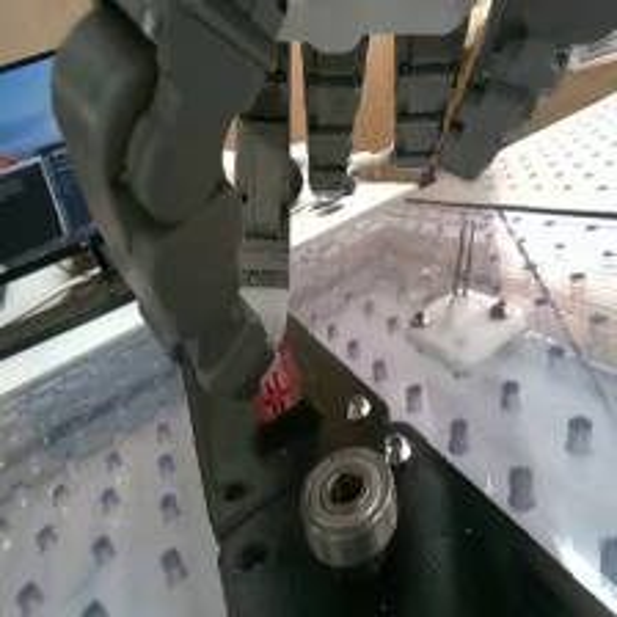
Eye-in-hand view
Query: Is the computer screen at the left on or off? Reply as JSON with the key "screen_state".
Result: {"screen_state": "on"}
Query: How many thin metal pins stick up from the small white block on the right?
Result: Two thin metal pins stick up from it.
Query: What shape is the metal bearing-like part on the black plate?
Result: It is a short cylinder with a round hole in the middle.
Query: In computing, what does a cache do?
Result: A cache keeps recently or often used data close at hand so that it can be reached faster.
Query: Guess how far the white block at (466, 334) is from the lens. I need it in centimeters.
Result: Around 16.2 centimetres.
